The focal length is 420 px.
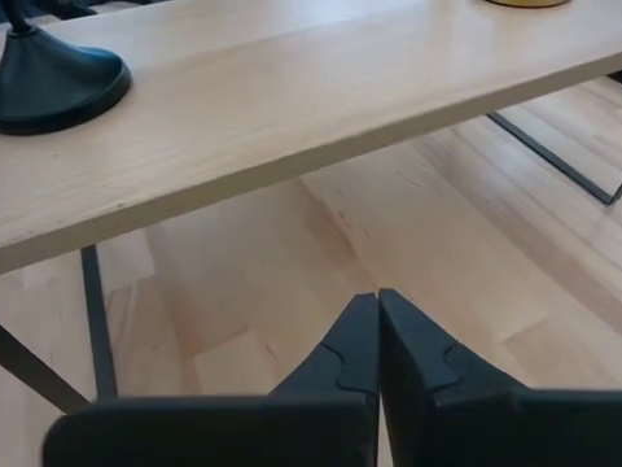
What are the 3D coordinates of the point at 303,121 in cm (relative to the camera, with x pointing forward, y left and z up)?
(18.6, 0.3, 5.0)

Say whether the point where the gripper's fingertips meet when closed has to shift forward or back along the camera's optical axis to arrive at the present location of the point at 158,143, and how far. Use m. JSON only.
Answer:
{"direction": "forward", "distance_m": 0.073}

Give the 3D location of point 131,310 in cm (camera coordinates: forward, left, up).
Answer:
(30.0, 12.4, -5.4)

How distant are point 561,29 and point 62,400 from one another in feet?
1.081

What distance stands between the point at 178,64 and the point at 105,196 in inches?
4.32

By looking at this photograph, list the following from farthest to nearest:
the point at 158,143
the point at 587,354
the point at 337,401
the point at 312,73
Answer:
the point at 587,354 > the point at 312,73 > the point at 158,143 > the point at 337,401

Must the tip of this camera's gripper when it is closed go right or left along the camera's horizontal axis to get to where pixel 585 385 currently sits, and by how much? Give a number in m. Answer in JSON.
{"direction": "right", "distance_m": 0.146}

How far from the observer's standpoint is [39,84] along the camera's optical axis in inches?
7.41

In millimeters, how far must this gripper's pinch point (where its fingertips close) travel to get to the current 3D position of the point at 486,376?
48

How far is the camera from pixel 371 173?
0.380 m

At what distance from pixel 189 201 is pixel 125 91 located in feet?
0.284

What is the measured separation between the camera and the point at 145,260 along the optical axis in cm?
33.1

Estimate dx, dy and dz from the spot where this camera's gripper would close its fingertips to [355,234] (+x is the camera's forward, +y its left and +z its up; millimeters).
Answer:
(224, -18, 18)

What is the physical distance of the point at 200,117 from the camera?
0.195 m

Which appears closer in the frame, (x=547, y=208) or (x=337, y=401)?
(x=337, y=401)

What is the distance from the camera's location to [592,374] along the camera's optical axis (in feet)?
0.791

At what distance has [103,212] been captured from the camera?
153 mm

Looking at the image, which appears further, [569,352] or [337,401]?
[569,352]

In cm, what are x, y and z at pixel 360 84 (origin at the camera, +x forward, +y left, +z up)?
(20.5, -2.5, 7.3)

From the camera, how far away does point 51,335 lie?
29.1 centimetres

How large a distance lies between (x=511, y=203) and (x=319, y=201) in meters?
0.162

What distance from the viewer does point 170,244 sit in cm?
33.9

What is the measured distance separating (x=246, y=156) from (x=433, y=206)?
218mm

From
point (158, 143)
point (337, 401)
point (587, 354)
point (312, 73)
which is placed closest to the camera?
point (337, 401)

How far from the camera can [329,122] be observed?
0.184m

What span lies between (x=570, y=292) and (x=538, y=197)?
0.097 metres

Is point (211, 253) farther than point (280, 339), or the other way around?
point (211, 253)
